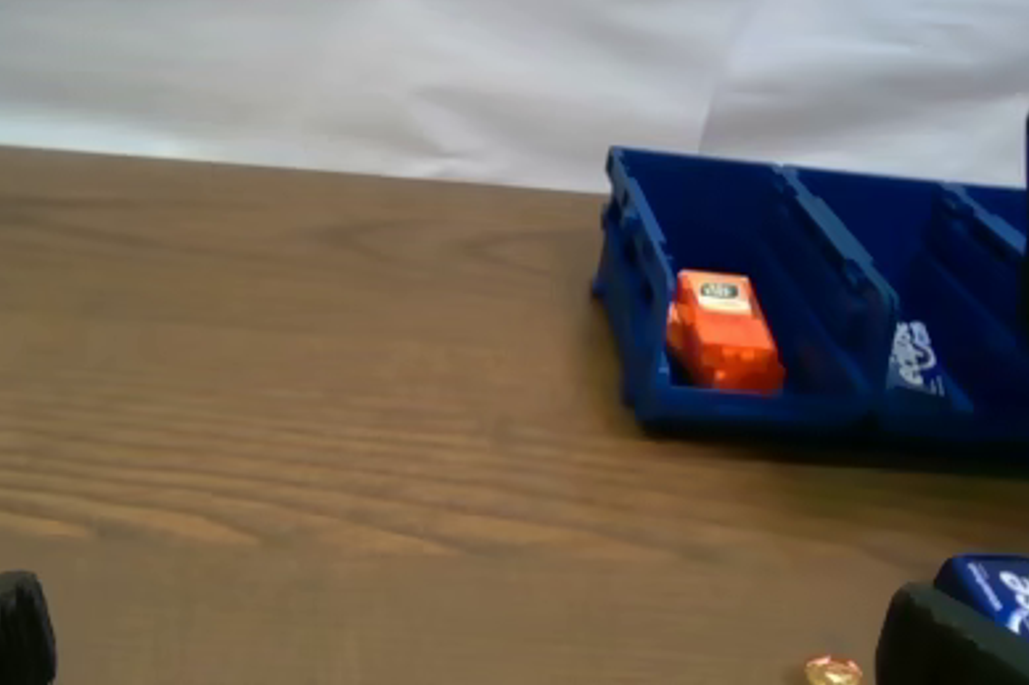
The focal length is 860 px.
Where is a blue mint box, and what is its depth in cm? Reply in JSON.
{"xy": [1003, 583], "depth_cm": 30.3}
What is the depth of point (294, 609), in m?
0.30
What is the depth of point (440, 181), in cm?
62.6
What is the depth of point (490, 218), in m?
0.58
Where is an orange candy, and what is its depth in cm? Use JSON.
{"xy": [720, 342], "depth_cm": 38.8}
